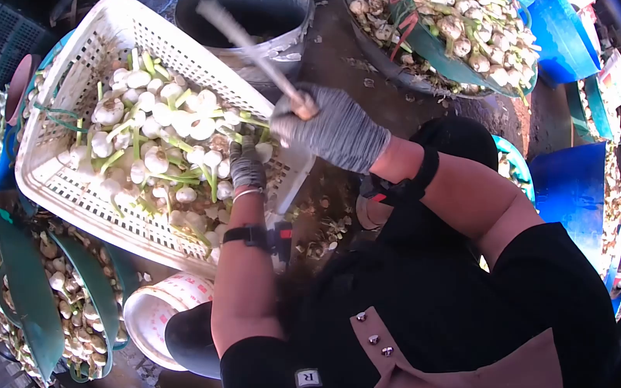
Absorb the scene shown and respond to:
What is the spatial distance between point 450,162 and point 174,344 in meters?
0.489

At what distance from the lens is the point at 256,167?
501 millimetres

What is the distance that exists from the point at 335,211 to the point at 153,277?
66.8cm

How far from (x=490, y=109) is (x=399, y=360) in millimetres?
1003

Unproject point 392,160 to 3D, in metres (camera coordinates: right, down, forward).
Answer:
(0.089, -0.036, 0.250)

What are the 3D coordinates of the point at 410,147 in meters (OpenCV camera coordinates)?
(0.113, -0.051, 0.249)

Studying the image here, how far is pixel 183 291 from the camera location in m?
0.535

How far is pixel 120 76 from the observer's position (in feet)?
1.159

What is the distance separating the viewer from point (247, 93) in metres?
0.390

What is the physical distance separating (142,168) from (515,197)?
2.119ft

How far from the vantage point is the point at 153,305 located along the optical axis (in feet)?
1.442

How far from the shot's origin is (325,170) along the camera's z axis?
687mm

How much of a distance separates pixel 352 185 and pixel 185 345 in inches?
23.37

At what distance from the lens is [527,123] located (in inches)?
28.08

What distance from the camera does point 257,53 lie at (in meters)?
0.361

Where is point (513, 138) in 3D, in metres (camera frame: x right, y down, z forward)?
(0.899, -0.235, 0.743)

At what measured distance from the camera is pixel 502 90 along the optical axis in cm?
37.4
